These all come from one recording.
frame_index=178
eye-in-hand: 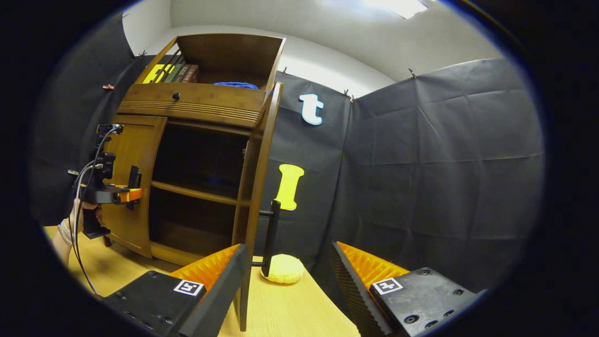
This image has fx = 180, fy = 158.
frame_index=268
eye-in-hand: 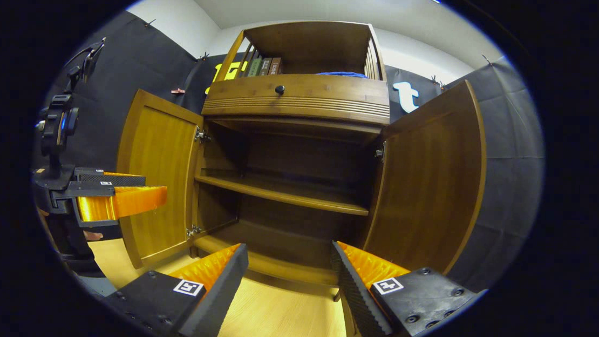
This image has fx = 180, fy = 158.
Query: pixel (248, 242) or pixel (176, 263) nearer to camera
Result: pixel (176, 263)
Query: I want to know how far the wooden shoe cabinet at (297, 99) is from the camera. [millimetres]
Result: approximately 417 mm
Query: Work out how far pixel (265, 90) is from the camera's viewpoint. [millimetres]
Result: approximately 439 mm
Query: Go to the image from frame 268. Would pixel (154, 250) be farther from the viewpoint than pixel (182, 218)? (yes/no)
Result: no
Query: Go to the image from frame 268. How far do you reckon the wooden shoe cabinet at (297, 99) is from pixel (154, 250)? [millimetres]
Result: approximately 638 mm
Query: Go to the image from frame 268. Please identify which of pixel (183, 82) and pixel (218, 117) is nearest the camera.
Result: pixel (218, 117)
